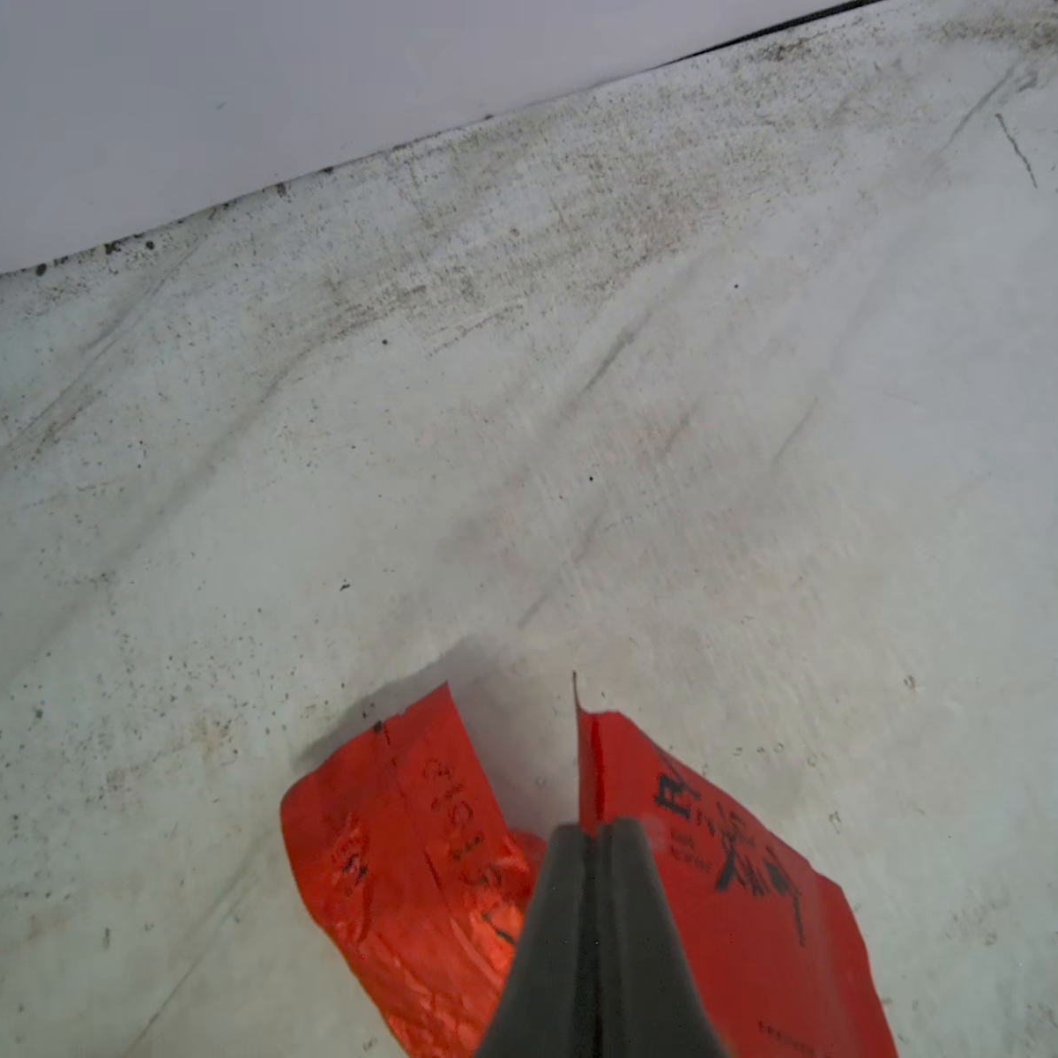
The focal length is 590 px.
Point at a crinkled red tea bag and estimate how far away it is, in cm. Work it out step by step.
Location: (396, 868)
Edge pixels: (334, 944), (518, 830)
Apparent size = sqrt((518 - 334)**2 + (944 - 830)**2) = 216 px
True size ~ 5.4 cm
Distance = focal length * true size / apparent size = 590 * 5.4 / 216 = 14.8 cm
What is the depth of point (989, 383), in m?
0.23
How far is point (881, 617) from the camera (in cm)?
20.1
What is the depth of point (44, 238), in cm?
21.0
